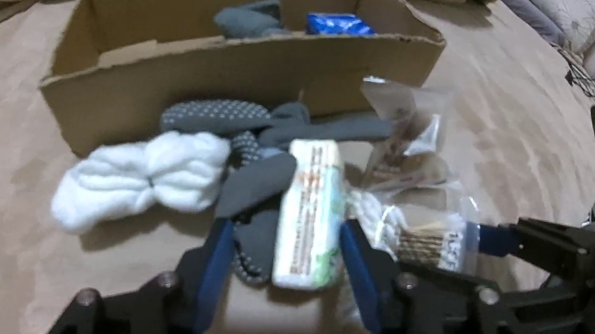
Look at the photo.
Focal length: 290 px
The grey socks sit 0.11 m from the camera.
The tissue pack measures 0.03 m across.
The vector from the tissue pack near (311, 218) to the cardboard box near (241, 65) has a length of 0.08 m.
